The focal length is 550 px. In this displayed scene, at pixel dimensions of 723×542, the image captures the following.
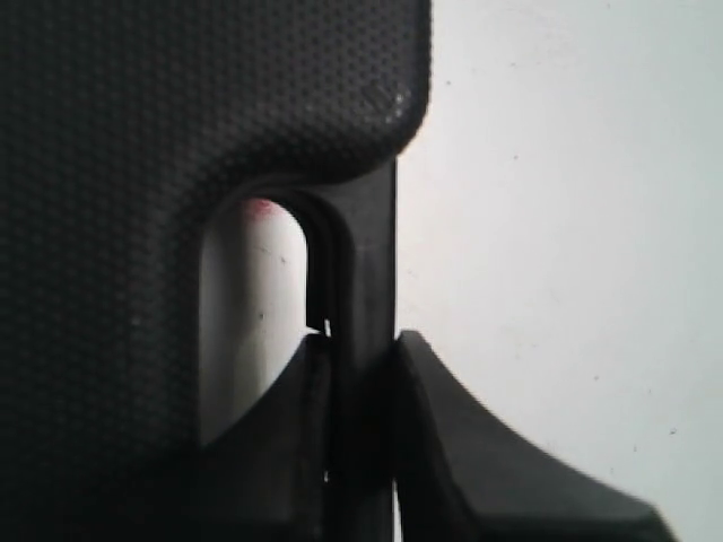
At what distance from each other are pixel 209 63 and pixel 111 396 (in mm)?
45

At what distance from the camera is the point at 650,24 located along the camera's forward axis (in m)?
0.219

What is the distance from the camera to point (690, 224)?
23.7 cm

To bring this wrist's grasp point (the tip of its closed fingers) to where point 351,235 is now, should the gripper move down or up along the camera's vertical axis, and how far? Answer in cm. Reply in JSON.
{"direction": "up", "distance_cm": 3.4}

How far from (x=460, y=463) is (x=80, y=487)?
0.050 metres

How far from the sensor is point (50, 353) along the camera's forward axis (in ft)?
0.237

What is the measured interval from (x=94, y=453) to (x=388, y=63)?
65 millimetres

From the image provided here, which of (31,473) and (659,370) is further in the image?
(659,370)

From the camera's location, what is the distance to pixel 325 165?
0.257 feet

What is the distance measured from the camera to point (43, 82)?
0.068 m

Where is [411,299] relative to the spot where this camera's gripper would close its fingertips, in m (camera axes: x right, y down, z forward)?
(0.015, -0.015, 0.056)

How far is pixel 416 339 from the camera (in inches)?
4.45

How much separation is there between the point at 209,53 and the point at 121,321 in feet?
0.119

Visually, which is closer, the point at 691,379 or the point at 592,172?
the point at 592,172

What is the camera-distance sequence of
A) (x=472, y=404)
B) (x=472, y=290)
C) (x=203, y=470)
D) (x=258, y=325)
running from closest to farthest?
1. (x=203, y=470)
2. (x=472, y=404)
3. (x=258, y=325)
4. (x=472, y=290)

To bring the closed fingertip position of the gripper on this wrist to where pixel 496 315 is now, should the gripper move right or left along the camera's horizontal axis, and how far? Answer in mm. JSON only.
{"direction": "right", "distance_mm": 45}

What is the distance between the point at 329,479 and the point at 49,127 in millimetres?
80

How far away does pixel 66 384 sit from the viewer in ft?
0.239

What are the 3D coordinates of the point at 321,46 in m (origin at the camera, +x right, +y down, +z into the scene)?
(-0.005, -0.026, 0.073)

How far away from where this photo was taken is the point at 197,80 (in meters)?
0.071

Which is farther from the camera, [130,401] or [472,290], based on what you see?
[472,290]

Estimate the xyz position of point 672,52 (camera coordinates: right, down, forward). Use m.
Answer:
(0.126, -0.078, 0.226)

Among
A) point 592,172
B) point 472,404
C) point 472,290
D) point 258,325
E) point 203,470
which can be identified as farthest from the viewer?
point 592,172

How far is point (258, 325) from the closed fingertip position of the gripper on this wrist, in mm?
42

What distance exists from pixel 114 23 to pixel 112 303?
3.5 cm

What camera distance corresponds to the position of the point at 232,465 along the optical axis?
0.066 m

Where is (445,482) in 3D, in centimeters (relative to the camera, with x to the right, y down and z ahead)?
(1.0, 2.6, 6.2)
